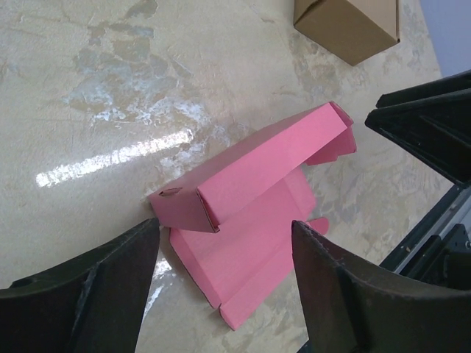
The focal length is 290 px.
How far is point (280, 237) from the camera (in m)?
0.271
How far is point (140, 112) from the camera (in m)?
0.215
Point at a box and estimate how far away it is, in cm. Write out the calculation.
Position in the image: (355, 29)
Endpoints: (301, 32), (399, 32)
Span in pixels = 399 - 301 = 98 px
Real span ~ 11.4 cm
Depth = focal length * real span / span in pixels = 290 * 11.4 / 98 = 33.7 cm
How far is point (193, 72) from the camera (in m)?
0.244
